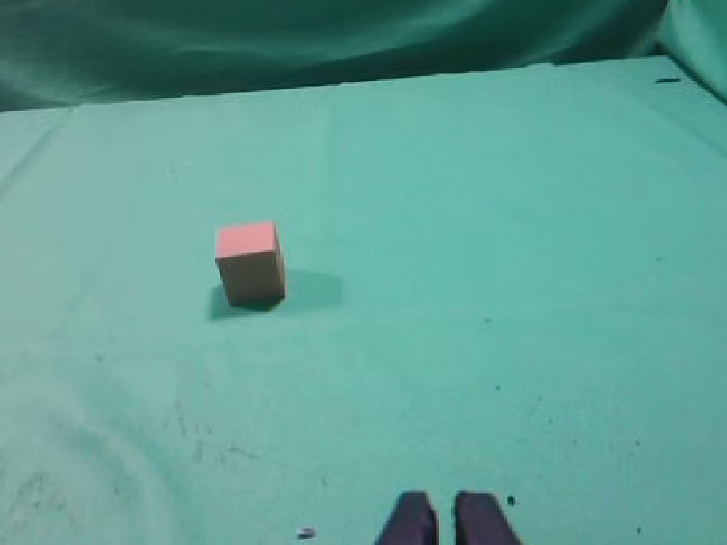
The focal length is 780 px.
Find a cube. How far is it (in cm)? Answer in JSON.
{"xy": [247, 254], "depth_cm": 39.4}
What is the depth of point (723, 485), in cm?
28.8
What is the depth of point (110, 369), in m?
0.37
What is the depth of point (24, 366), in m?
0.38
